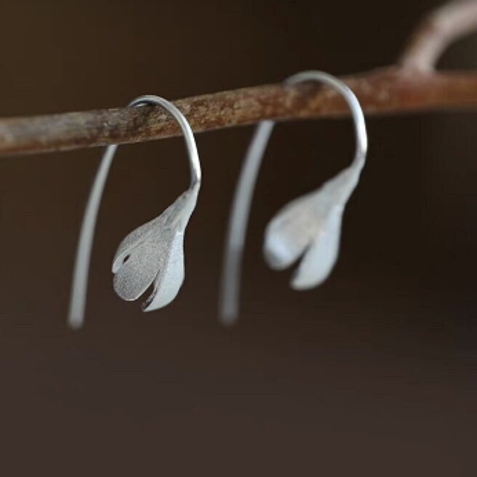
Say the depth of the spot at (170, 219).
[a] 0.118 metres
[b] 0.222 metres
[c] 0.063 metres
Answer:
[a] 0.118 metres
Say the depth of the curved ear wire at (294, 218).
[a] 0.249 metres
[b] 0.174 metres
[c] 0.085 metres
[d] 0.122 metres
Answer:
[d] 0.122 metres
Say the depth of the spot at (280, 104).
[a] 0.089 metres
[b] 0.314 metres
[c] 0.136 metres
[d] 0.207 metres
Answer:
[c] 0.136 metres
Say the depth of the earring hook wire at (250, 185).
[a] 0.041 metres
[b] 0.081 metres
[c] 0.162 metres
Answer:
[c] 0.162 metres
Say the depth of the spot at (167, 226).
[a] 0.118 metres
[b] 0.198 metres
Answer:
[a] 0.118 metres
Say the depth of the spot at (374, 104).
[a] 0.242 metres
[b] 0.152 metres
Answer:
[b] 0.152 metres
